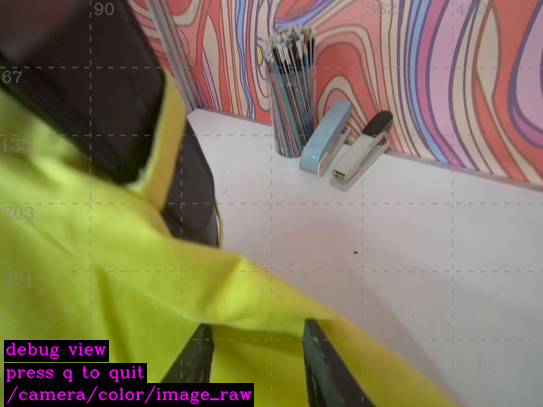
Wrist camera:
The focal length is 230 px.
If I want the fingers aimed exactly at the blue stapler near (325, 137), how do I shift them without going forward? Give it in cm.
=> Aiming the tool tip at the blue stapler near (325, 137) without moving forward requires 11.2 centimeters right and 0.6 centimeters up.
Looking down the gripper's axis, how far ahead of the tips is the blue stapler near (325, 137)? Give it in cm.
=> Only counting the approach direction, the blue stapler near (325, 137) is forward of the fingertip plane by 34.5 centimeters.
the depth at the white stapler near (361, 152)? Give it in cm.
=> Judging by eye, the white stapler near (361, 152) is 38.1 centimeters from the camera.
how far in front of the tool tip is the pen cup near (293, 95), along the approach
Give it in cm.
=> The forward offset of the pen cup near (293, 95) from the gripper's fingertips along the gripper's axis is 34.9 centimeters.
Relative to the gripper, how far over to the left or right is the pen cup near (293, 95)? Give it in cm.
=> To be in line with the pen cup near (293, 95), the fingertips should slide 5.1 centimeters right.
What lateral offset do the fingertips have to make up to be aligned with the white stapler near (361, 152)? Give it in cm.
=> Lining my fingers up with the white stapler near (361, 152) takes a sideways move of 16.6 centimeters right.
